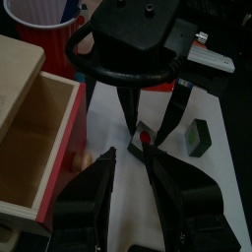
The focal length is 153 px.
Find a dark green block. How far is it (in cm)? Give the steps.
Pixel: (199, 139)
Opposite edges: (186, 139), (209, 136)
Span in the image = √((209 − 186)² + (139 − 136)²) = 23 px
Physical span ≈ 3.8 cm
Distance = focal length × physical span / span in the image = 153 × 3.8 / 23 = 25.3 cm
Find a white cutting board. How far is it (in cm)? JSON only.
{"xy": [103, 119], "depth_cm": 26.9}
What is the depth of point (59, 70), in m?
0.24
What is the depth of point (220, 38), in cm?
47.6
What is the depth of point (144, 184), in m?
0.23
